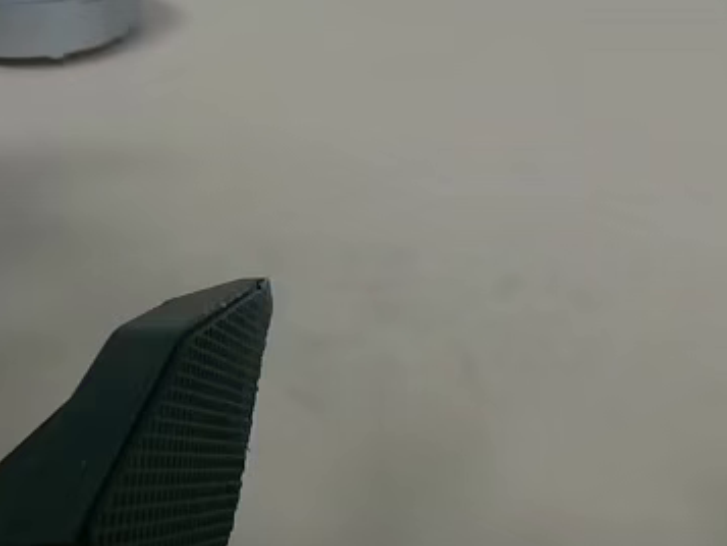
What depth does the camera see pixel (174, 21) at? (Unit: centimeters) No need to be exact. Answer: 40 centimeters
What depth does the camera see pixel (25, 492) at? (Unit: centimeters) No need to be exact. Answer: 6 centimeters
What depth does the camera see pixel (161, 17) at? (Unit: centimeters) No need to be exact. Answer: 41 centimeters
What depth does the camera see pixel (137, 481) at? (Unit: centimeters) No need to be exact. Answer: 7 centimeters
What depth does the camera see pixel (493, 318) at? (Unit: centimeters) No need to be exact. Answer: 23 centimeters
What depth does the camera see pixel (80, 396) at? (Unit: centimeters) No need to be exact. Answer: 7 centimeters
